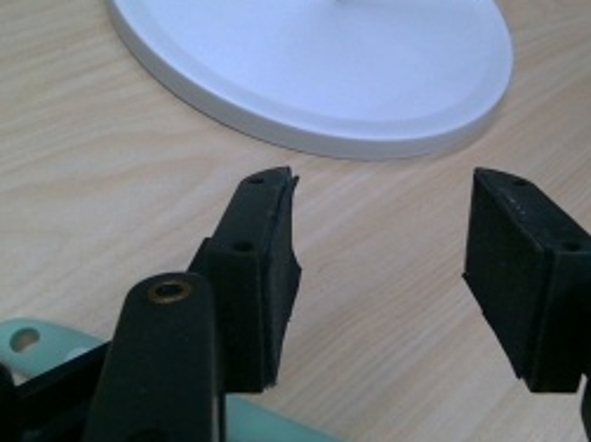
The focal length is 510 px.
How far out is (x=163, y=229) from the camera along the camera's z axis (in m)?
0.17

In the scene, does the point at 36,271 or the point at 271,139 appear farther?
the point at 271,139

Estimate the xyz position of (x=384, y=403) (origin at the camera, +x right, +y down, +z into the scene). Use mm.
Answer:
(28, 56, 157)

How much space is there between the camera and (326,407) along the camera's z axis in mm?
153

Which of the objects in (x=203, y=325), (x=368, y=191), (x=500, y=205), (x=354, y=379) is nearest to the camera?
(x=203, y=325)

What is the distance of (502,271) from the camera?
0.09 meters

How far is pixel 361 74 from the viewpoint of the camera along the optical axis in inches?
8.84

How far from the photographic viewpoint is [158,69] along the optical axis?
208mm

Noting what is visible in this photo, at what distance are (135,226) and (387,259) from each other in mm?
88

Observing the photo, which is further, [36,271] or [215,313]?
[36,271]

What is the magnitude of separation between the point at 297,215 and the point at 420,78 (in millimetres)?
97

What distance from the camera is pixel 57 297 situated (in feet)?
0.51

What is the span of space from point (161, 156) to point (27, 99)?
0.172 feet

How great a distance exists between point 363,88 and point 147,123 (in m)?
0.09

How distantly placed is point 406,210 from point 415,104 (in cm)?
5.2

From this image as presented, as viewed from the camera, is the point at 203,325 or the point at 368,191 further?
the point at 368,191

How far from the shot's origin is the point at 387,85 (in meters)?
0.23

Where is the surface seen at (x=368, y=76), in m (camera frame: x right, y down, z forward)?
(0.033, -0.065, 0.225)

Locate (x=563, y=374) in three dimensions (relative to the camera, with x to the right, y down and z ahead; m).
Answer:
(0.045, 0.026, 0.082)

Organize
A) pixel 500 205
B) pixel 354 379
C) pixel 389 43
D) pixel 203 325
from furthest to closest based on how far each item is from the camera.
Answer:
pixel 389 43
pixel 354 379
pixel 500 205
pixel 203 325

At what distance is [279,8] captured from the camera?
0.781ft

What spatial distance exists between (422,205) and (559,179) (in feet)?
0.26

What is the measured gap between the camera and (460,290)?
185 millimetres
